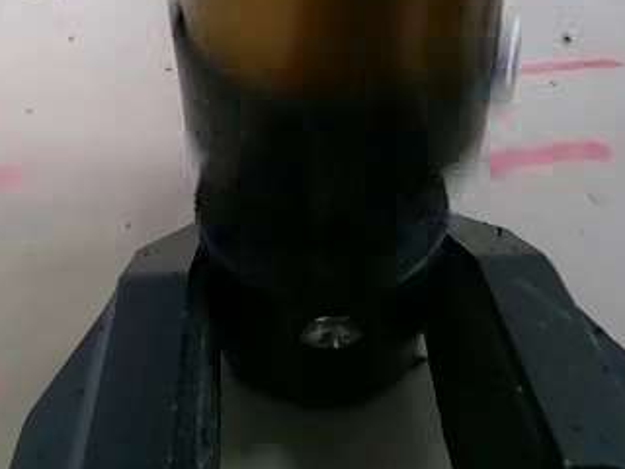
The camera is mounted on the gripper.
Query: Guess how far the surface at (79, 208) is from the lens.
Result: 0.114 m
Query: Which one is closer to the lens, the surface at (129, 69) or the surface at (272, 116), in this image?
Result: the surface at (272, 116)
Query: Quick one: depth of the surface at (200, 342)?
Result: 0.075 m
